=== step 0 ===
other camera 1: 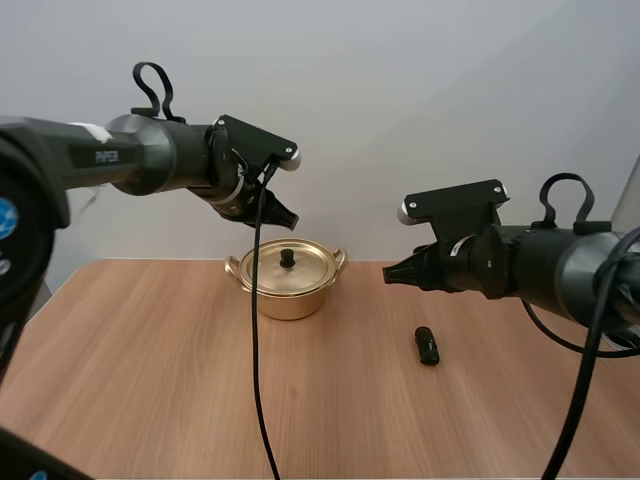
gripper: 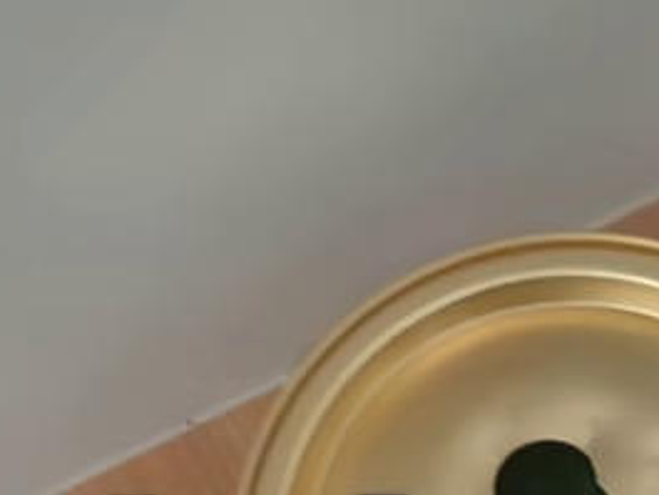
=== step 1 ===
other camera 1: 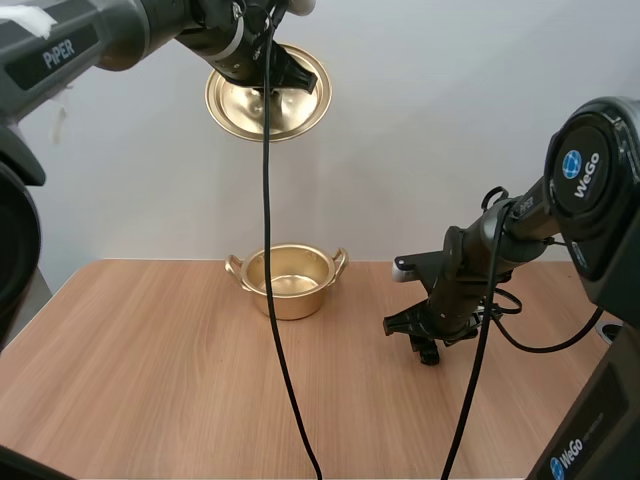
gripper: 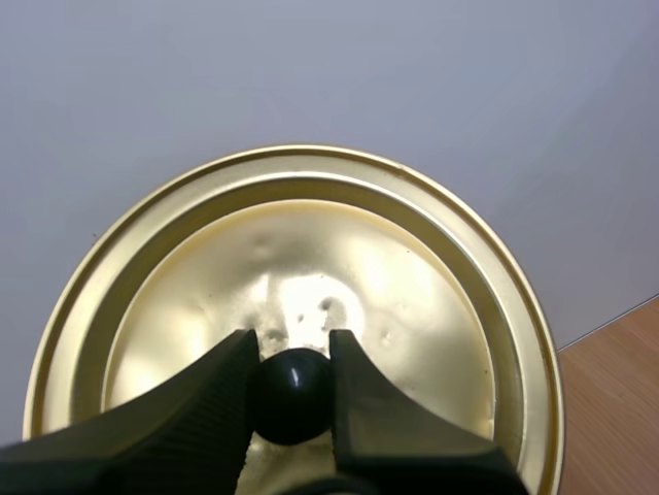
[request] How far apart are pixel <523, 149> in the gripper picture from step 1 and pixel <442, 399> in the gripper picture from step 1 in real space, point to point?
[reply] 21.4 cm.
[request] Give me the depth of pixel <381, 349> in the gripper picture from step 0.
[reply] 27.1 cm.
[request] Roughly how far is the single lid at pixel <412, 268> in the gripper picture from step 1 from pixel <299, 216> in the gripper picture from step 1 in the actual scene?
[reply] 4.6 cm.
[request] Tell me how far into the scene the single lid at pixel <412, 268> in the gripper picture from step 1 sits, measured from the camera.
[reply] 14.5 cm.
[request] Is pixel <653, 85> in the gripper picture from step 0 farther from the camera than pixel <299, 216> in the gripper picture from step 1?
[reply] Yes.
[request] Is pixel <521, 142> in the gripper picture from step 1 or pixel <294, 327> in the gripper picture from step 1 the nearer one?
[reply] Pixel <294, 327> in the gripper picture from step 1.
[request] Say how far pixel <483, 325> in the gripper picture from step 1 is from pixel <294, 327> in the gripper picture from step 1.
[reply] 6.6 cm.
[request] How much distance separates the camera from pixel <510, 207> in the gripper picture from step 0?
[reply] 34.2 cm.
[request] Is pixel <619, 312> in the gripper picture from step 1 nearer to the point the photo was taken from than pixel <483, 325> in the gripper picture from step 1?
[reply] No.
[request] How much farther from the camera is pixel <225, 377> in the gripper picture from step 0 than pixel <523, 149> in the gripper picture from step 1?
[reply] 7.3 cm.
